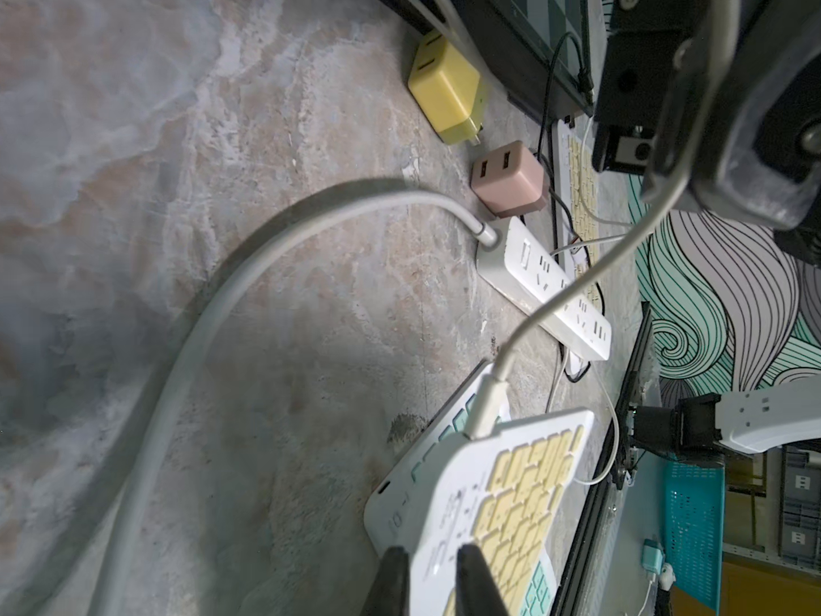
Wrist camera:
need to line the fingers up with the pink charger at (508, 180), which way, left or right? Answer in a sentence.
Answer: With respect to the fingers, the pink charger at (508, 180) is located on the right.
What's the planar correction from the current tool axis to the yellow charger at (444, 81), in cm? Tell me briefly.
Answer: Move the gripper 0.7 cm right and 11.5 cm up.
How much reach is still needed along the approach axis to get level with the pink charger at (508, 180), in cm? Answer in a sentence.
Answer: The pink charger at (508, 180) lies ahead of the gripper tips, along the gripper axis, by 21.4 cm.
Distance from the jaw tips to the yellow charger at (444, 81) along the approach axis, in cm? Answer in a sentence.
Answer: Only counting the approach direction, the yellow charger at (444, 81) is forward of the fingertip plane by 18.9 cm.
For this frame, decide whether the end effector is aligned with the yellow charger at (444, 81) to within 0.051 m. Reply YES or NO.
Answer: NO
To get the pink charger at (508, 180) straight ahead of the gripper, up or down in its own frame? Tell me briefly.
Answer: Shift up.
